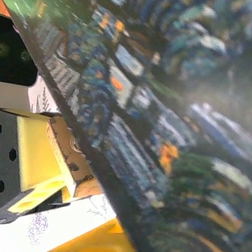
how far do my fingers have to go to hit the brassy block at (69, 154), each way
Answer in a sentence. Answer: I can touch the brassy block at (69, 154) with my fingertips by moving 31mm to the left, 2mm up and 42mm forward.
